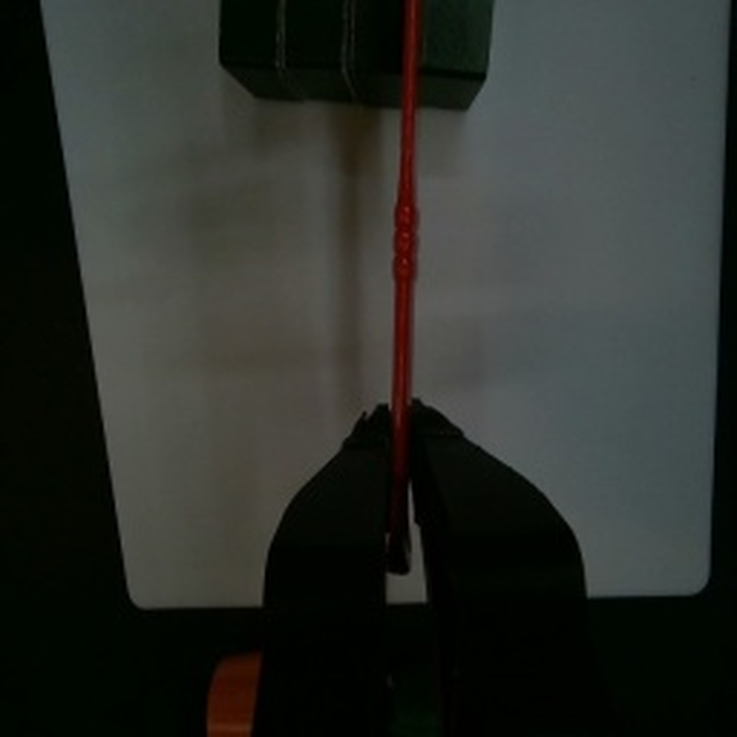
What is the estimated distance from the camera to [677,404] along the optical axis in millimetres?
173

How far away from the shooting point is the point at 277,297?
0.181 m

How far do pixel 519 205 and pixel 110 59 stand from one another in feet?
0.534

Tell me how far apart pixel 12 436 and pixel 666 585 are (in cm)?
29.0

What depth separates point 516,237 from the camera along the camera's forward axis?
0.169 m

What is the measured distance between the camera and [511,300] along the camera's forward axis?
0.568ft

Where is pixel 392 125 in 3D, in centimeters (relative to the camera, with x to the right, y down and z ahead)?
(0.8, -6.8, 16.7)

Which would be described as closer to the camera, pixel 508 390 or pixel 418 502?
pixel 418 502

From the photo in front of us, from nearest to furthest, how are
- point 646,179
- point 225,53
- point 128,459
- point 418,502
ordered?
point 418,502 → point 225,53 → point 646,179 → point 128,459

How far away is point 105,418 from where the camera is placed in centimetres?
19.6

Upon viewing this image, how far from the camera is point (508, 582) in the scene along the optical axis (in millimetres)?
71

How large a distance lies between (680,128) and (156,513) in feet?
0.783

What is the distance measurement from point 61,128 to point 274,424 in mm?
123

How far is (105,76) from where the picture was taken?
174mm

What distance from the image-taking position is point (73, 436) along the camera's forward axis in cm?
20.0

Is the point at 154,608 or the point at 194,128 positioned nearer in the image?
the point at 194,128

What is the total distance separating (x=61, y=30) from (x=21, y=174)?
47mm

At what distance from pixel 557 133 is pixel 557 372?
67 mm

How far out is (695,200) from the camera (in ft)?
0.527

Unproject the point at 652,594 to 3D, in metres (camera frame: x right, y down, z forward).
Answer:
(0.117, 0.070, 0.186)

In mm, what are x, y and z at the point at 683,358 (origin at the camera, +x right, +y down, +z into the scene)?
(119, -3, 170)

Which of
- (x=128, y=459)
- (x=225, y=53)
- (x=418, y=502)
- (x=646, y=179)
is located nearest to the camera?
(x=418, y=502)

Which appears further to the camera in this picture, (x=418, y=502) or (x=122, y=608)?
(x=122, y=608)
